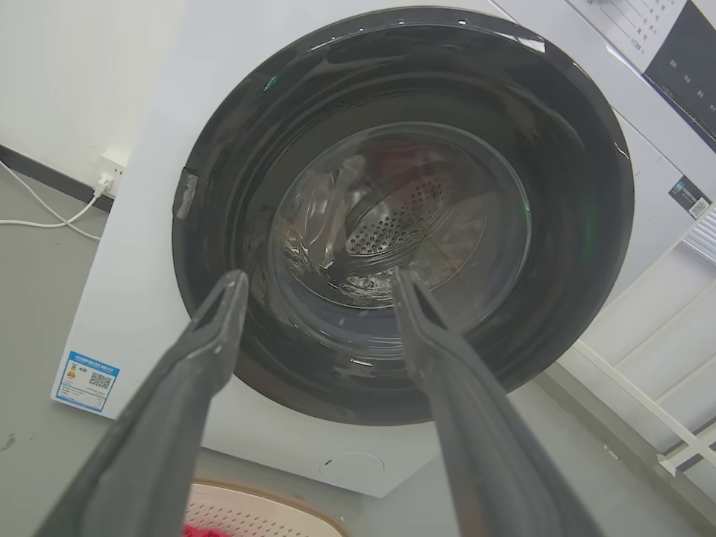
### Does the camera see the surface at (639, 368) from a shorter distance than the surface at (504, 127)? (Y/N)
N

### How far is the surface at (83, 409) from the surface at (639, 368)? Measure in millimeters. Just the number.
2054

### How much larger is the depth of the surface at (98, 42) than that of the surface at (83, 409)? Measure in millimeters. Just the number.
241

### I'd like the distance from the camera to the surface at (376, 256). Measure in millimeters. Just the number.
495

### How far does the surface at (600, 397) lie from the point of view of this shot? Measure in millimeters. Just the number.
1756

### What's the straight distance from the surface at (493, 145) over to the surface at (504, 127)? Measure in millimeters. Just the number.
20

